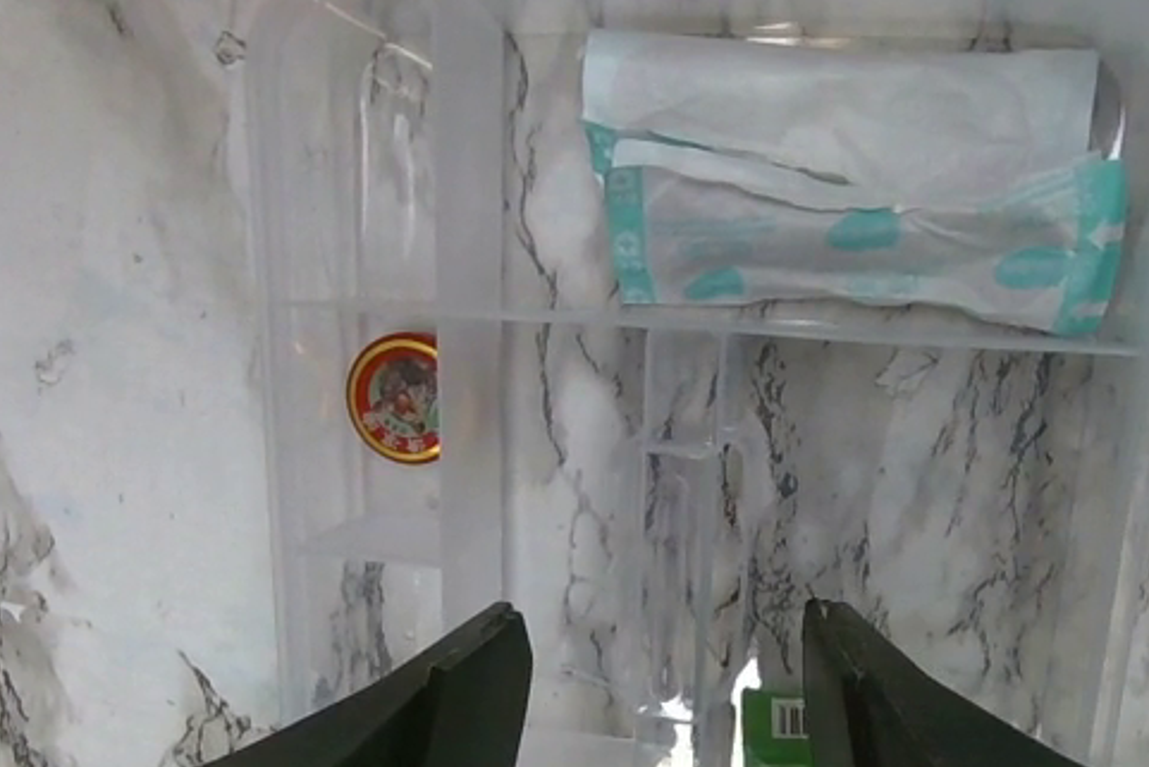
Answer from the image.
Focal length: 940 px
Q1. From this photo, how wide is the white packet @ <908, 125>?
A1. 0.9 inches

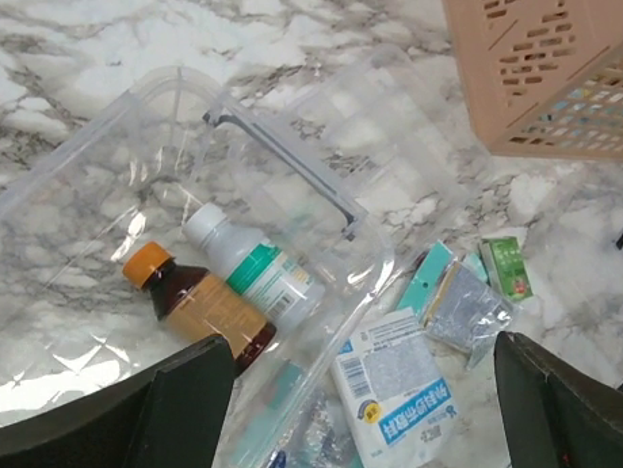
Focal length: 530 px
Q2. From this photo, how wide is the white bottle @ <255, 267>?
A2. 1.5 inches

